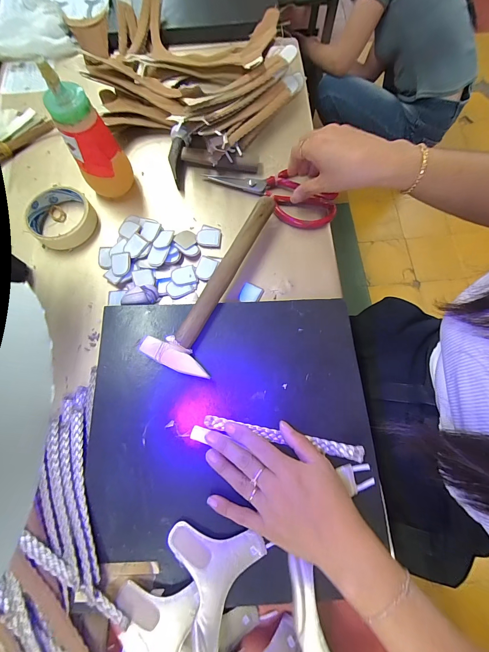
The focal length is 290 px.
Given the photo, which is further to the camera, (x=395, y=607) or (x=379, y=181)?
(x=379, y=181)

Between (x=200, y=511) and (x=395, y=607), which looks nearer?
(x=395, y=607)

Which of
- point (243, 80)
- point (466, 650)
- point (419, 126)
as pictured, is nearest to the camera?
point (466, 650)

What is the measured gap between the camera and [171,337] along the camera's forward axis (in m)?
0.328

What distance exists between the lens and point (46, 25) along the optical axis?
48.8 centimetres

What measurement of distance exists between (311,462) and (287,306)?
174mm

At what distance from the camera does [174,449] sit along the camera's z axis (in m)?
0.312

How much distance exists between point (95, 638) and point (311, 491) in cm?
25.4

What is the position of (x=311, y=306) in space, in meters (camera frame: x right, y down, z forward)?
(0.083, -0.024, 0.359)

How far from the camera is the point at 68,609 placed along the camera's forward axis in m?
0.271

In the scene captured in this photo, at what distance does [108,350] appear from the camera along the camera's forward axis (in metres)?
0.343

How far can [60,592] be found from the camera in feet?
0.918

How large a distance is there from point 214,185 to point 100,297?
0.757ft

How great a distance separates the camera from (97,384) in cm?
33.3

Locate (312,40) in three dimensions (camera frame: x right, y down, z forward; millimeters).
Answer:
(239, -1013, 1033)

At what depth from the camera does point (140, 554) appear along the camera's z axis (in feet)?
0.931

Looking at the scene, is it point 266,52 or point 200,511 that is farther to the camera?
point 266,52

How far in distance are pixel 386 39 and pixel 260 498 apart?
133.0cm

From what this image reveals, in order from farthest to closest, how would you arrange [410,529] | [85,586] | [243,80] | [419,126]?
1. [419,126]
2. [243,80]
3. [410,529]
4. [85,586]

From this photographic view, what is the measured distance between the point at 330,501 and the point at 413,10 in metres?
1.254

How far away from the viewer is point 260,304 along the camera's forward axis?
35.8 cm

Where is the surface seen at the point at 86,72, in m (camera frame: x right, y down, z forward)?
(-0.226, -0.362, 0.417)

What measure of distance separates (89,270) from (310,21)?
4.803ft
